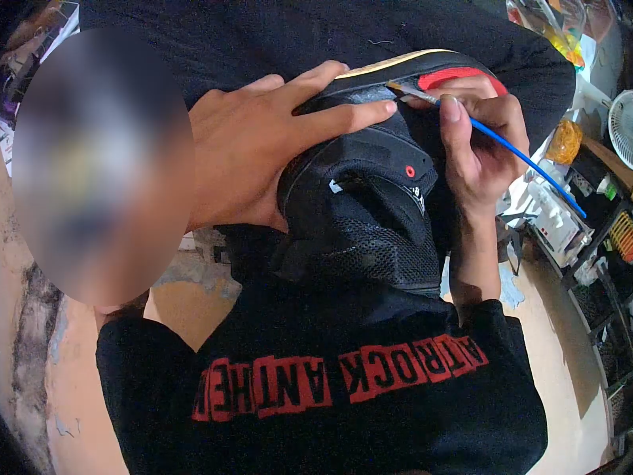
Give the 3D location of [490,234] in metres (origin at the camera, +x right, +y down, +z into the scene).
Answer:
(0.188, -0.002, 0.214)

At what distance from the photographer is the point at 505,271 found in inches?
25.66

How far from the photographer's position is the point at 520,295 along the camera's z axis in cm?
58.1

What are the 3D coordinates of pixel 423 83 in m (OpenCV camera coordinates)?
(0.082, -0.120, 0.146)

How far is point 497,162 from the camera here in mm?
126

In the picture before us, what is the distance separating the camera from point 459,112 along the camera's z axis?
0.367 feet

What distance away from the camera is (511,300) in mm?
561

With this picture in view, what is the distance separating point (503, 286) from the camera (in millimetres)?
605

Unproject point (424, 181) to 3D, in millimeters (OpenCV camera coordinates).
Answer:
(82, -42, 168)

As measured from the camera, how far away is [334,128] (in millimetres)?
137

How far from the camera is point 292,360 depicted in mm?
179

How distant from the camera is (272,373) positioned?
0.170 metres
